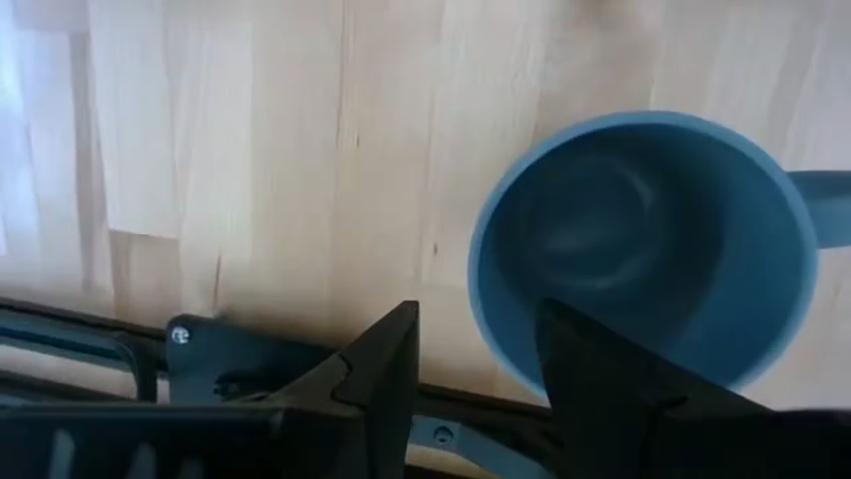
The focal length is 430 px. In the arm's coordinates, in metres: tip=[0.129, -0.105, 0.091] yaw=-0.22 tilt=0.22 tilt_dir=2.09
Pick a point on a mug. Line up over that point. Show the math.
Mug: pixel (648, 224)
Spot straight below the gripper: (482, 244)
Offset right in the image: about 0.070 m
Offset up in the image: about 0.014 m
Image right, in the arm's axes = (cos(yaw), sin(yaw)) = (cos(-0.22), sin(-0.22)) = (0.976, -0.218)
Image up, in the arm's axes = (-sin(yaw), cos(yaw)) = (0.218, 0.976)
Move = offset right * image right + offset up * image up = 0.070 * (0.976, -0.218) + 0.014 * (0.218, 0.976) = (0.071, -0.002) m
Target = tip + move = (0.129, -0.105) + (0.071, -0.002) = (0.200, -0.107) m
Distance to move = sqrt(0.071^2 + (-0.002)^2) = 0.071 m
Already lined up (within 0.02 m)? 0.071 >= 0.02, so no
